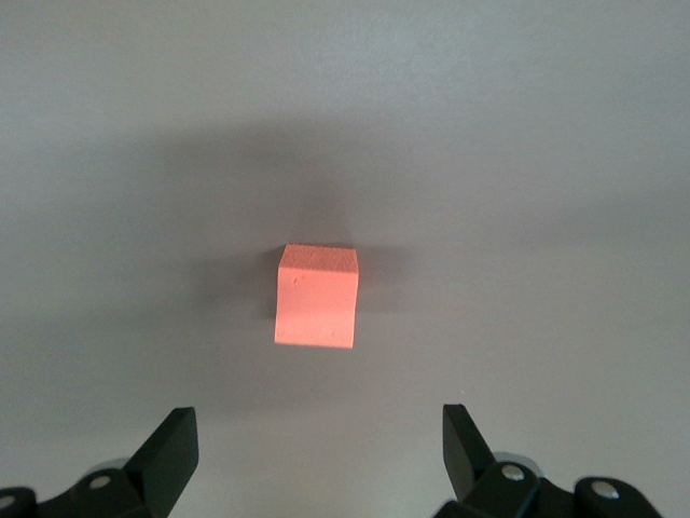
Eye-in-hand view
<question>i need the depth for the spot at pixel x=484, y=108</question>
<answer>About 329 mm.</answer>
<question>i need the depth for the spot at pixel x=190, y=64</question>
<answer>About 313 mm.</answer>
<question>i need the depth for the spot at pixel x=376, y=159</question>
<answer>About 342 mm.</answer>
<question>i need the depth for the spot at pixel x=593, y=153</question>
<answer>About 343 mm.</answer>
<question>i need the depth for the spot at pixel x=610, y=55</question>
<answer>About 317 mm.</answer>
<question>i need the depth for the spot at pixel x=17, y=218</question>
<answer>About 350 mm.</answer>
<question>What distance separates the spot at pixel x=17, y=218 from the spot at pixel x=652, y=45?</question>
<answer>About 529 mm.</answer>
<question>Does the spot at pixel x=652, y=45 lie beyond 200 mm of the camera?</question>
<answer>Yes.</answer>
